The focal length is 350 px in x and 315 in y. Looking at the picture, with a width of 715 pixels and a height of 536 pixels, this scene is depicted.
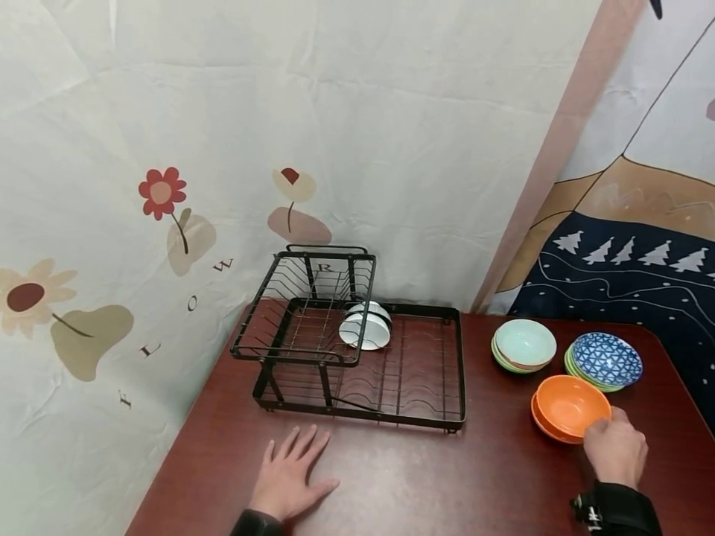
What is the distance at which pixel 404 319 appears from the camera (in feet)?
2.80

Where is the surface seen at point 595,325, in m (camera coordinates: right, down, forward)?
(0.561, 0.150, 0.796)

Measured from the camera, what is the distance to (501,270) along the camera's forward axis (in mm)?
734

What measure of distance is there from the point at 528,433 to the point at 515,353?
160mm

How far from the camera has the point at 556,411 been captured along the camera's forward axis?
59.3 centimetres

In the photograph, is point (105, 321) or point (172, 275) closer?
point (105, 321)

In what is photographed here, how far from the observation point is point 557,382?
60.1 centimetres

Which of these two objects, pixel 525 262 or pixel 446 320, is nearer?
pixel 525 262

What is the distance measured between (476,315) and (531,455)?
34.8cm

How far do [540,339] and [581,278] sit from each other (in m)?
0.17

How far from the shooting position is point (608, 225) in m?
0.60

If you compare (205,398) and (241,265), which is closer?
(205,398)

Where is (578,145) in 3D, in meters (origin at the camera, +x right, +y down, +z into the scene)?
(0.327, -0.201, 0.500)

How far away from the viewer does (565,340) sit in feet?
2.51

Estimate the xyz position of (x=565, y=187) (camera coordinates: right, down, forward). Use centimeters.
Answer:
(34.8, -14.9, 56.6)

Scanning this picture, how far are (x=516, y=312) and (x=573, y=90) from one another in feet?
1.80

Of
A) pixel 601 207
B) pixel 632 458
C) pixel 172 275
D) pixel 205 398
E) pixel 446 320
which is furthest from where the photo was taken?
pixel 446 320

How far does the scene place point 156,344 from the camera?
0.66 meters

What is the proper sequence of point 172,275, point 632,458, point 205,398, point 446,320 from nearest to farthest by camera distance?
point 632,458 → point 172,275 → point 205,398 → point 446,320

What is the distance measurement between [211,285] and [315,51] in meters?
0.57

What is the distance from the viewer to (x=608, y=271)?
26.55 inches

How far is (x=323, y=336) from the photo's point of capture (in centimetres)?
60.5

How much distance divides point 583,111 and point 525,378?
57.2cm
